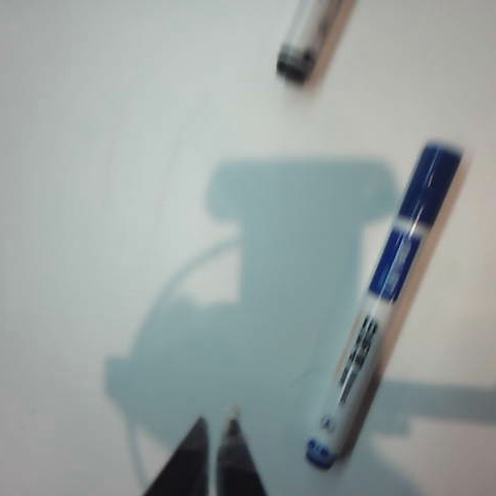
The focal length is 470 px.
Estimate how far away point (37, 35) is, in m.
0.245
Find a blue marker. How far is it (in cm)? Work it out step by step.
Location: (388, 300)
Endpoints: (315, 463), (444, 148)
Apparent size = sqrt((444 - 315)^2 + (463 - 148)^2) = 340 px
Real size ≈ 14.7 cm
Depth = focal length * real size / apparent size = 470 * 14.7 / 340 = 20.3 cm
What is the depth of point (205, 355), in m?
0.239
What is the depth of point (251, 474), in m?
0.080
